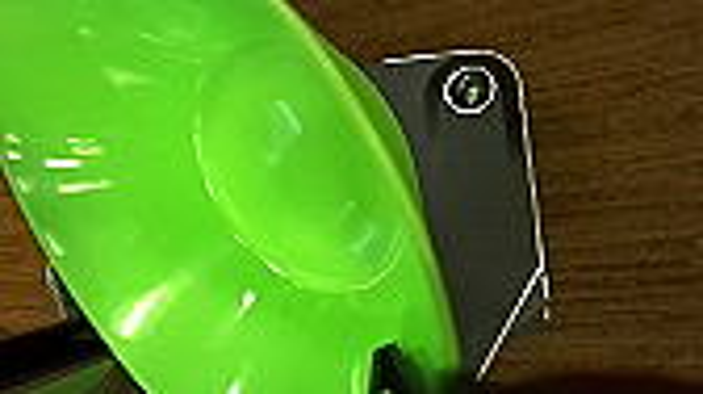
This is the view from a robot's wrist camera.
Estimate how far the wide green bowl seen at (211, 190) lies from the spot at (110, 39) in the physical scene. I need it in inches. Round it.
I get 3 inches.
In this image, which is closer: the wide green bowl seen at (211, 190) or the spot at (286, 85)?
The spot at (286, 85), I think.
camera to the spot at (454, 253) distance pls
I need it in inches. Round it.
16 inches or so.
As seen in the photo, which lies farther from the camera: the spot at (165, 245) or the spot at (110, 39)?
The spot at (165, 245) is the farther one.
